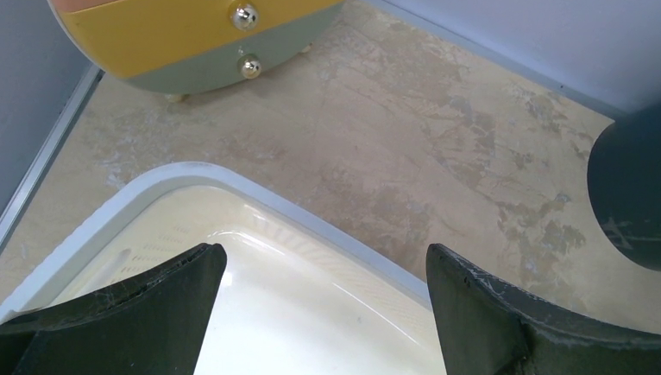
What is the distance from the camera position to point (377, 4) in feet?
1.570

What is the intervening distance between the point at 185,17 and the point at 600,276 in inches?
21.30

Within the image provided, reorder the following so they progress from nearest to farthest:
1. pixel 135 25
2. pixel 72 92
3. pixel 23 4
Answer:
pixel 135 25 → pixel 23 4 → pixel 72 92

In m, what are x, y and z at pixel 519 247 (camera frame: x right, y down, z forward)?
(0.232, 0.074, 0.446)

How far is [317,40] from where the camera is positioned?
452 millimetres

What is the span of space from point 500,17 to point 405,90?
0.500 feet

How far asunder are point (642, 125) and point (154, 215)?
535mm

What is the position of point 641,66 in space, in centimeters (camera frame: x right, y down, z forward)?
(39.1, -15.1, 45.1)

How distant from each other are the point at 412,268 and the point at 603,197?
27.0 centimetres

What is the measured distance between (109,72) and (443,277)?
29.5 cm

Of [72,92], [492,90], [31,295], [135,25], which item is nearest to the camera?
[31,295]

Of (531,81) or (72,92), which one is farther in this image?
(531,81)

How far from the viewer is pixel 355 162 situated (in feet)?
1.411

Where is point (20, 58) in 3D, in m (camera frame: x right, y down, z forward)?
(-0.294, -0.122, 0.360)

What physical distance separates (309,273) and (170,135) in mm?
208

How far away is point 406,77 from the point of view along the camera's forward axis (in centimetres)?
46.3

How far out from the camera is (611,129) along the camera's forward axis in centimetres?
48.7

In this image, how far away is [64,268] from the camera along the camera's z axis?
0.175 metres

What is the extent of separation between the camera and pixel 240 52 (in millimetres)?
346

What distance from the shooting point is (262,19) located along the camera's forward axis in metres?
0.316

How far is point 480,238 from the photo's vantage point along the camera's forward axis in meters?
0.439

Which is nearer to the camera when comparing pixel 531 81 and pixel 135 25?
pixel 135 25

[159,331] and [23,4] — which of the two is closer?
[159,331]
